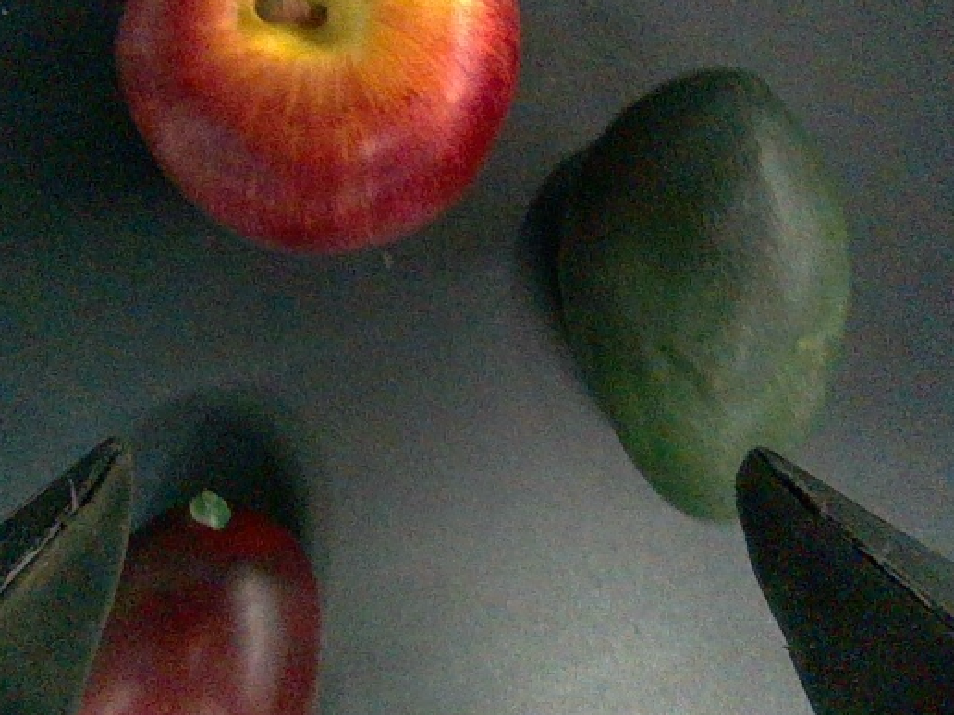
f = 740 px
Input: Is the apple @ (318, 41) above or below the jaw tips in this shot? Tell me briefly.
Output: In the shot, the apple @ (318, 41) is above the jaw tips.
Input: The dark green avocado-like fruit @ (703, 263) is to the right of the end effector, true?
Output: Yes.
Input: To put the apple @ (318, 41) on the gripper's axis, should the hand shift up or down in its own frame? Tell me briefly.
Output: Shift up.
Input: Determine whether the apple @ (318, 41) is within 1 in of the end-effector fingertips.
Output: No.
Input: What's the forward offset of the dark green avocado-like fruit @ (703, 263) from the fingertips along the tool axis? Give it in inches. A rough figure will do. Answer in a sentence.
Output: Along the tool axis, the dark green avocado-like fruit @ (703, 263) sits beyond the tool tip by 2 in.
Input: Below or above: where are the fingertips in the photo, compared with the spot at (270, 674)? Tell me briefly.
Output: In the photo, the fingertips are above the spot at (270, 674).
